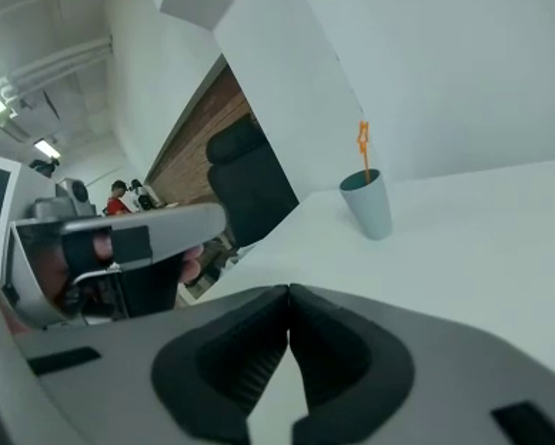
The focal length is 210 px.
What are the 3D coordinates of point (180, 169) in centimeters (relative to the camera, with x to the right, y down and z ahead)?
(-115.0, -59.9, 236.4)

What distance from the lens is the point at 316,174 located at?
714 mm

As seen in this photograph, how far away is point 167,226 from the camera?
129mm

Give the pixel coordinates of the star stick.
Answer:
(364,147)

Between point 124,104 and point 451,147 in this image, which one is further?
point 124,104

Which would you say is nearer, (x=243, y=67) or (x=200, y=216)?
(x=200, y=216)

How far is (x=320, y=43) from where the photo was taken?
404mm

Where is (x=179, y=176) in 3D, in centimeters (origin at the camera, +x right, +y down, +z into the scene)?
(-126.3, -55.9, 257.7)

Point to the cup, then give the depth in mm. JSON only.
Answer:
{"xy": [370, 201], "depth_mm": 339}

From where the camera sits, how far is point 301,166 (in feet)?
2.424

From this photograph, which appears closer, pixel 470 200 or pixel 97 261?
pixel 97 261

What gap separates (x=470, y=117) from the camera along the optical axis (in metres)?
0.407

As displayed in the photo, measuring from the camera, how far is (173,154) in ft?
7.428

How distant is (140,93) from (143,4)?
924 mm

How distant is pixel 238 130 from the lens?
968 millimetres

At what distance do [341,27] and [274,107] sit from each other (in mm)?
325

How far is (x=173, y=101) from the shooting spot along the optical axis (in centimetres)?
125.4

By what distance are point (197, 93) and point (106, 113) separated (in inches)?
167.67

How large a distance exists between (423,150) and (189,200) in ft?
9.351
